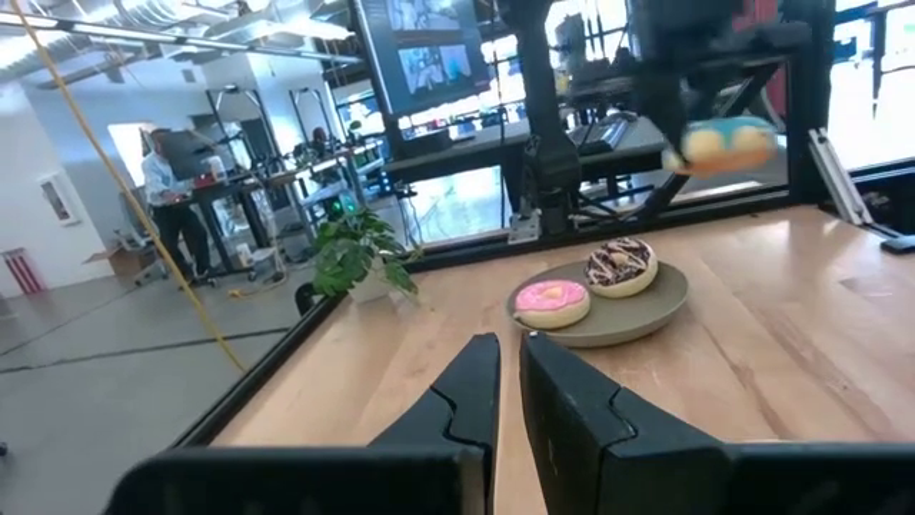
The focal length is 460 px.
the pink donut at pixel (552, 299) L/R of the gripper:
right
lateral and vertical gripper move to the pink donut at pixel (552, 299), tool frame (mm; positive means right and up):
(88, -154)
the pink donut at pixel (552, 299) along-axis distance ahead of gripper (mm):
363
